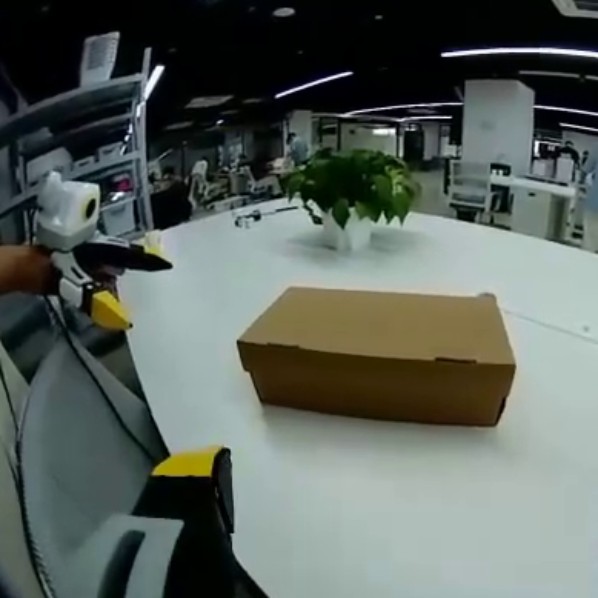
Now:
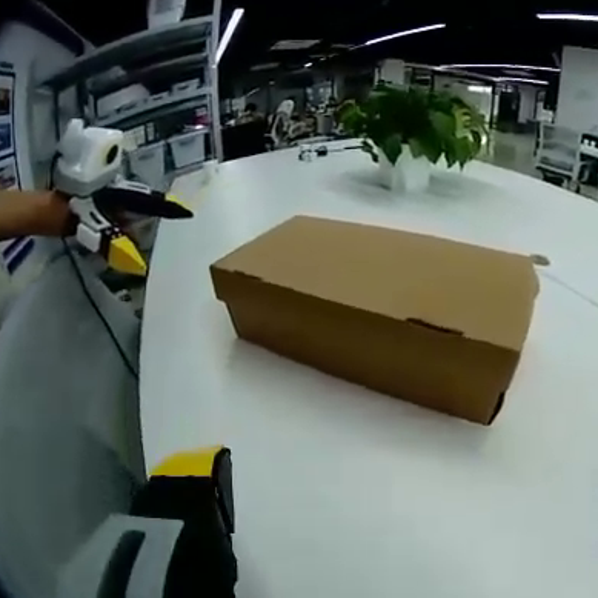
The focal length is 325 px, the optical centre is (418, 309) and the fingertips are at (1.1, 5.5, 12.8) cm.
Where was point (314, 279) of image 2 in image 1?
[333, 339]
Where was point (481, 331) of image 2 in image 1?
[484, 356]
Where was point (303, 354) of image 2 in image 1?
[333, 405]
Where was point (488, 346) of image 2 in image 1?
[492, 366]
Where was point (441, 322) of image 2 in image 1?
[458, 356]
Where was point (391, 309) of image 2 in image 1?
[414, 353]
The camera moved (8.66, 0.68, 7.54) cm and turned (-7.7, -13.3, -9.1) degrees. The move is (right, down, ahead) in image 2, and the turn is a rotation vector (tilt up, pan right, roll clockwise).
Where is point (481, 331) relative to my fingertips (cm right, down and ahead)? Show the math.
Same point in image 1: (484, 356)
Lens distortion: small
With the camera's turn undone = (484, 356) rotated by (7.7, 13.3, 9.1) degrees = (561, 331)
Shift in x = 561 - 481 = 80 px
Pixels from centre = 561 - 418 = 143 px
Depth = (focal length × move right - pixels from centre × move ahead) / shift = (325 × 8.66 - 143 × 7.54) / 80 = (2814.5 - 1078.22) / 80 = 1736.28 / 80 = 21.7 cm
Right of the camera = (x - centre x) × depth / focal length = (481 - 418) × 21.7 / 325 = 4.2 cm
Down from the camera = (y - centre y) × depth / focal length = (331 - 309) × 21.7 / 325 = 1.5 cm
Offset = (right, down, depth) - fingertips = (4.2, 1.5, 21.7) - (1.1, 5.5, 12.8) = (3.1, -4.0, 8.9) cm
Would closing now pinch that exact spot? no
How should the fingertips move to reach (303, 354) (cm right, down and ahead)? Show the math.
Same point in image 1: (333, 405)
Lens distortion: small
With the camera's turn undone = (333, 405) rotated by (7.7, 13.3, 9.1) degrees = (402, 349)
Shift in x = 402 - 303 = 99 px
Pixels from centre = 402 - 418 = -16 px
Depth = (focal length × move right - pixels from centre × move ahead) / shift = (325 × 8.66 - (-16) × 7.54) / 99 = (2814.5 - (-120.64)) / 99 = 2935.14 / 99 = 29.6 cm
Right of the camera ≈ -11.0 cm
Down from the camera ≈ 4.3 cm
Offset = (right, down, depth) - fingertips = (-11.0, 4.3, 29.6) - (1.1, 5.5, 12.8) = (-12.1, -1.2, 16.8) cm
Would closing now pinch that exact spot? no
